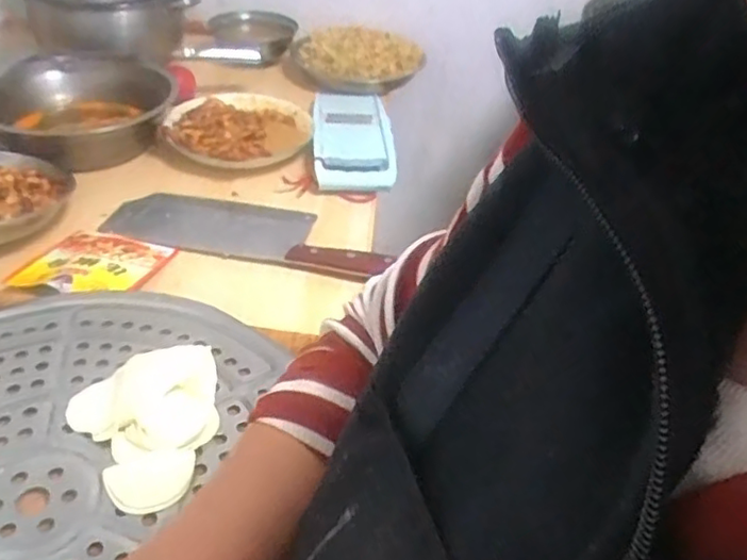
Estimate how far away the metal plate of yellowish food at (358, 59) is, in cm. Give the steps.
Edges: (290, 54), (425, 63)
Actual size ≈ 21.3 cm
Size in pixels = √((425 - 290)² + (63 - 54)²) = 135 px
Focal length ≈ 670 px
Depth = focal length · actual size / size in pixels = 670 · 21.3 / 135 = 105.7 cm
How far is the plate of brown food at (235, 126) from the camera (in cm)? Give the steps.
Edges: (159, 130), (312, 130)
Actual size ≈ 20.3 cm
Size in pixels = 312 - 159 = 153 px
Depth = focal length · actual size / size in pixels = 670 · 20.3 / 153 = 88.9 cm
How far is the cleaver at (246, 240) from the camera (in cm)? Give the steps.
Edges: (110, 214), (394, 257)
Actual size ≈ 31.6 cm
Size in pixels = √((394 - 110)² + (257 - 214)²) = 287 px
Depth = focal length · actual size / size in pixels = 670 · 31.6 / 287 = 73.8 cm
